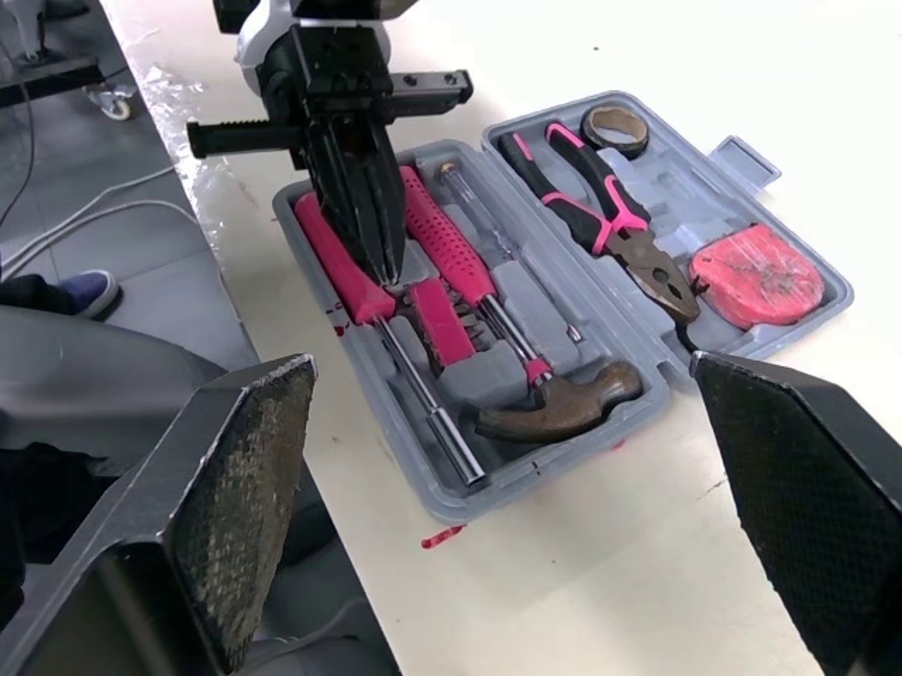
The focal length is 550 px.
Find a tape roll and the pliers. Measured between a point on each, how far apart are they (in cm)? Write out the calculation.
Tape roll: at (609, 127), depth ≈ 35.0 cm
Pliers: at (606, 213), depth ≈ 30.5 cm
Offset in the image plane ≈ 6.7 cm
Depth offset = 35.0 - 30.5 = 4.5 cm
Distance = √(offset in the image plane² + depth offset²) = √(6.7² + 4.5²) = 8.1 cm
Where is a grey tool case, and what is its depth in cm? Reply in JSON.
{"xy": [488, 378], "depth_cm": 24.2}
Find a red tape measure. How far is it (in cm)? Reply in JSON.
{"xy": [753, 278], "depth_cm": 27.6}
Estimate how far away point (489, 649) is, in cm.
19.4
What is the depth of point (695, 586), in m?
0.211
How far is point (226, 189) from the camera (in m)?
0.318
